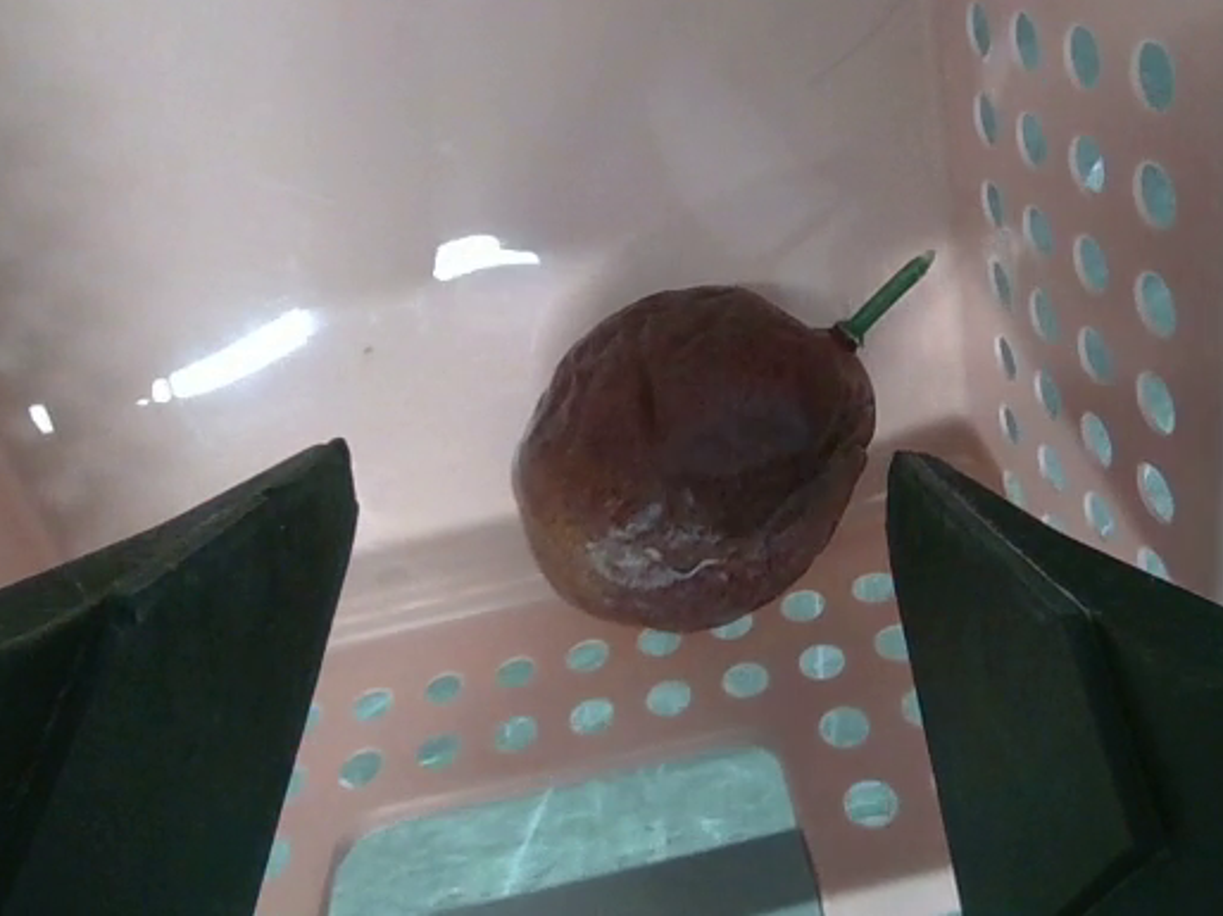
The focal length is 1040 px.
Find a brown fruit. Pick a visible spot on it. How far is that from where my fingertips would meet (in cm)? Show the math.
Where the fingertips would meet: pixel (621, 470), depth: about 14.9 cm
Brown fruit: pixel (703, 422), depth: about 15.9 cm
Forward = object depth - fingertip depth = 15.9 - 14.9 = 1.0 cm
Right of the fingertips: about 1.2 cm
Down from the fingertips: about -0.6 cm
Total distance = sqrt(forward^2 + right^2 + down^2) = sqrt(1.0^2 + 1.2^2 + (-0.6)^2) = 1.7 cm
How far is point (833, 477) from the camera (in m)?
0.164
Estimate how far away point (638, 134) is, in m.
0.185
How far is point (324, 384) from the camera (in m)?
0.199
